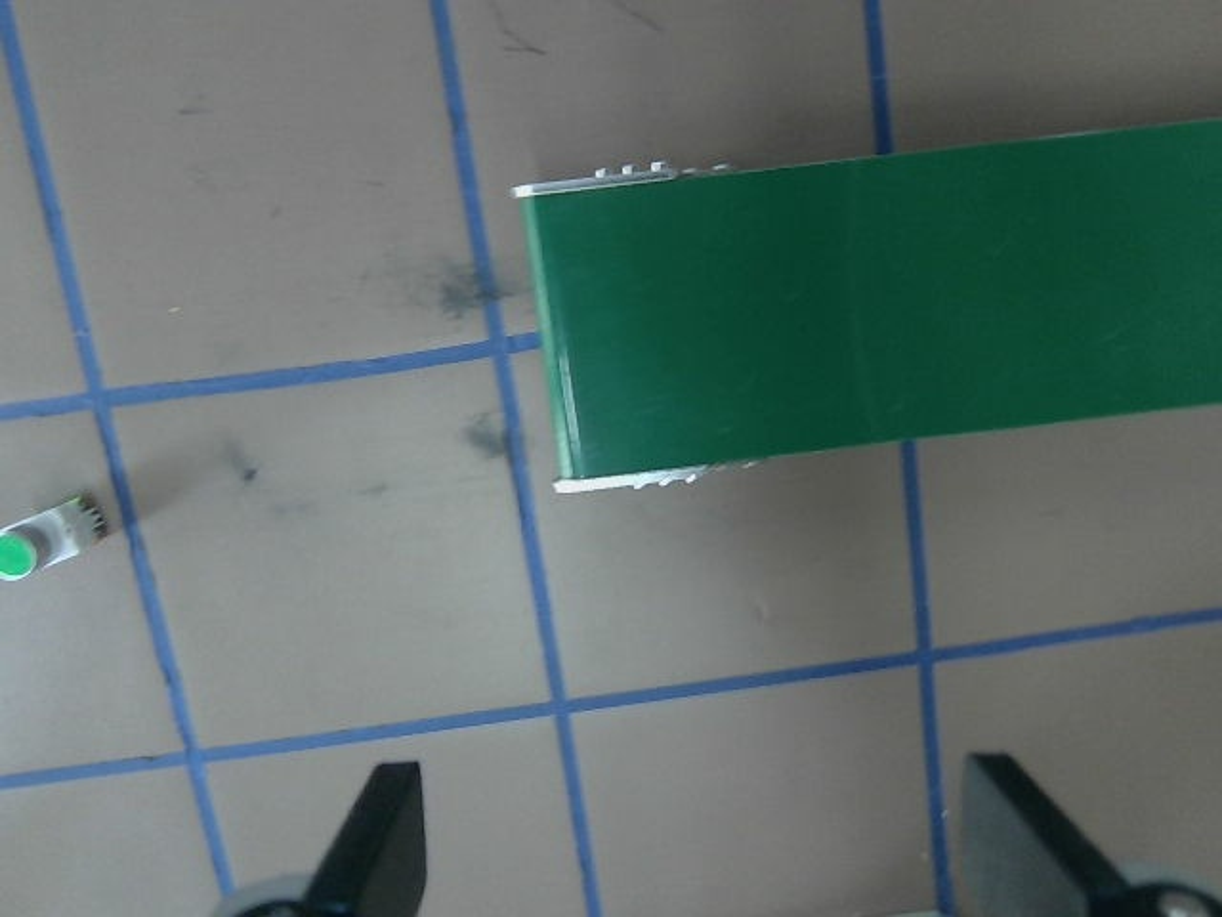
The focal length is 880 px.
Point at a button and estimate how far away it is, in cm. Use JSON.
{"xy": [37, 543], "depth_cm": 48.9}
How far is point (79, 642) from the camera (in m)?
0.557
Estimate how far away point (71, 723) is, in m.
0.567
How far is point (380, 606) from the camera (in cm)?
55.9
